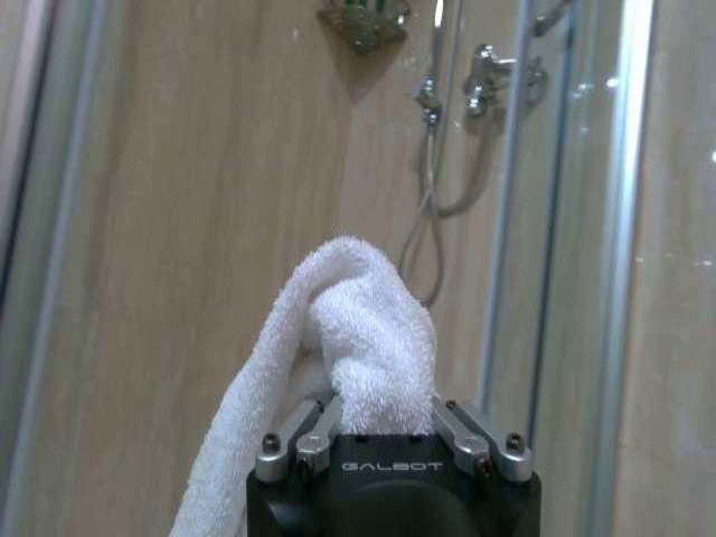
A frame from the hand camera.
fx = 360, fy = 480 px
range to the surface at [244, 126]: 1.026 meters
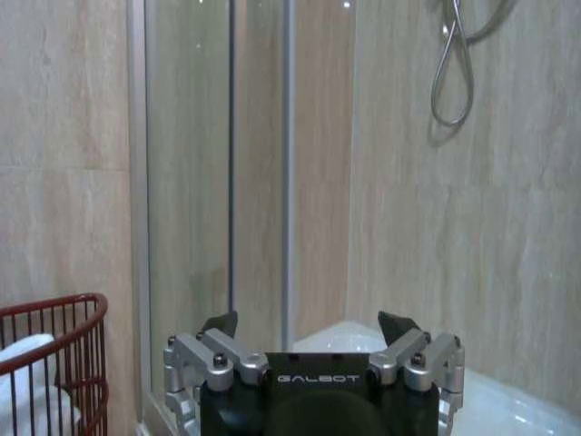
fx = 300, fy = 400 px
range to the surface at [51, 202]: 0.579 meters
